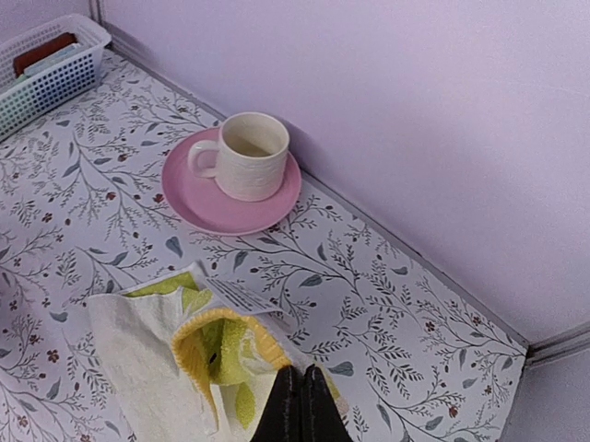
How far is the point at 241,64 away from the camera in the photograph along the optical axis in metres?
0.442

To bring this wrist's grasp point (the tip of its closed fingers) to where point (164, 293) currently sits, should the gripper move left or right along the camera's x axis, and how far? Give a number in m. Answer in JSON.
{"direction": "left", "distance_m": 0.156}

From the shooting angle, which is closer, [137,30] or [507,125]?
[507,125]

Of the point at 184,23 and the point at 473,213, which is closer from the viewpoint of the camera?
the point at 473,213

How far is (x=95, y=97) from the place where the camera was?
1.633 feet

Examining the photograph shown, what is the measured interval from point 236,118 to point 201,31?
0.193m

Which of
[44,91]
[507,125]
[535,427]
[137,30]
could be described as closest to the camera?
[507,125]

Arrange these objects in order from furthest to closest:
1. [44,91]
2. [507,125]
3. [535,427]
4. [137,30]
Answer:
[137,30] > [44,91] > [535,427] > [507,125]

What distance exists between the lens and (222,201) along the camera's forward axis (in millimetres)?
424

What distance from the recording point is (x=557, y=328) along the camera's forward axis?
365 mm

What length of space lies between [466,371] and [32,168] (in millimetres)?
738

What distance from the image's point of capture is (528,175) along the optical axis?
286 millimetres

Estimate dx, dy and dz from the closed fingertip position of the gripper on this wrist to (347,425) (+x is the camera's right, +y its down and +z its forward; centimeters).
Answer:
(5.6, 18.5, 20.9)

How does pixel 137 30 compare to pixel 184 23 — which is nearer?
pixel 184 23

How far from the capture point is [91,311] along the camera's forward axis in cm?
30.4

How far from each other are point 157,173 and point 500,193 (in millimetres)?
468

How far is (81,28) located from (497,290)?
96.7 cm

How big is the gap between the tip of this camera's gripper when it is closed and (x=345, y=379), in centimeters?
28.2

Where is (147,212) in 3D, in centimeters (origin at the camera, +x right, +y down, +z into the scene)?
(-20.4, -0.9, 39.6)

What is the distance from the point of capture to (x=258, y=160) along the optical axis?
36.9 centimetres

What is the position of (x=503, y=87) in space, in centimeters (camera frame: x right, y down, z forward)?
(20.9, -13.3, 25.0)

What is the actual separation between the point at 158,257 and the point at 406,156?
1.114 ft

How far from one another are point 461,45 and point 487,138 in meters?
0.106

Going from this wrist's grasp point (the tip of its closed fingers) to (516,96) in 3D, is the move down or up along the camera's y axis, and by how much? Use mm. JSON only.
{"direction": "up", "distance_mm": 176}

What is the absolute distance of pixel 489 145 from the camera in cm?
29.9

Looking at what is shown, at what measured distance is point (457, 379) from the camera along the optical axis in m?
0.354

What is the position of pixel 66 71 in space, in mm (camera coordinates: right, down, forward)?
(-418, -268, 421)
